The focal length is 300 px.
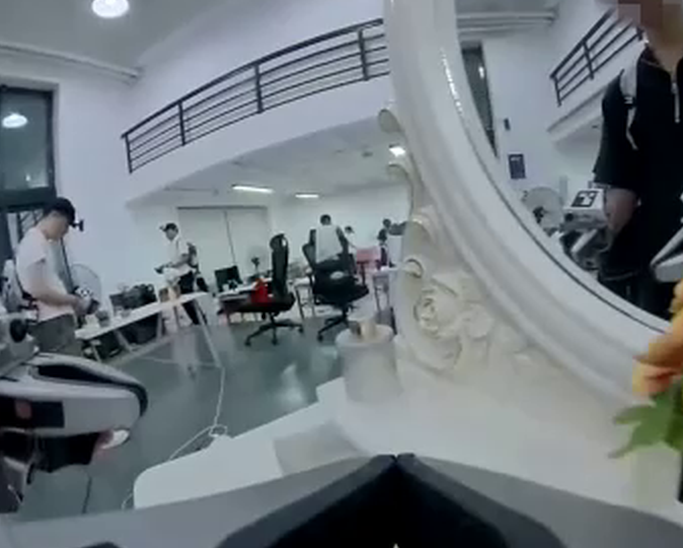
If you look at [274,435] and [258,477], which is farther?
[274,435]

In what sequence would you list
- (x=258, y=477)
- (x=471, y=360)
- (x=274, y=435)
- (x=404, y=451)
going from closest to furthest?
(x=404, y=451) → (x=471, y=360) → (x=258, y=477) → (x=274, y=435)

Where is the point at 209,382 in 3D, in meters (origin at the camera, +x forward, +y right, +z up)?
(2.586, -1.191, -0.929)

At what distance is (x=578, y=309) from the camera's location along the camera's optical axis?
17.6cm

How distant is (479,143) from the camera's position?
0.857 ft

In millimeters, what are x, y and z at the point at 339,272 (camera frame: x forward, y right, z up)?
(3267, -24, 13)

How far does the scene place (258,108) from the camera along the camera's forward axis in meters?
3.940

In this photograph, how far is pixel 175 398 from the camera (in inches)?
93.91

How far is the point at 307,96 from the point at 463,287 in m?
4.141

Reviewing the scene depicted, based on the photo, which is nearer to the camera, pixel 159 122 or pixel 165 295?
pixel 165 295

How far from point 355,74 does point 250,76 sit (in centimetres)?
149.1

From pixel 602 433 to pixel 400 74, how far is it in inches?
14.96

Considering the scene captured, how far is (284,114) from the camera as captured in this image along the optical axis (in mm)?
3842

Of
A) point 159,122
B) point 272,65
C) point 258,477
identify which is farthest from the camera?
point 159,122

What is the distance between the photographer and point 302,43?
11.783 ft

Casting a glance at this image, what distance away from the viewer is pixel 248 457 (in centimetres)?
39.9

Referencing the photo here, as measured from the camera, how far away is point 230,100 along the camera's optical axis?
13.377ft

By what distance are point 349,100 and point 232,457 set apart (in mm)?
3937

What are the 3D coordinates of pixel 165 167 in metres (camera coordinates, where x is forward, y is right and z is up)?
(4.552, -2.760, 1.669)

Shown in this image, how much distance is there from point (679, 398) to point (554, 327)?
113mm

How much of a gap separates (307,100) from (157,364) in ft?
11.820

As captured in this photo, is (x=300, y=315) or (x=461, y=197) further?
(x=300, y=315)

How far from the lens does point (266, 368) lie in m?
2.687
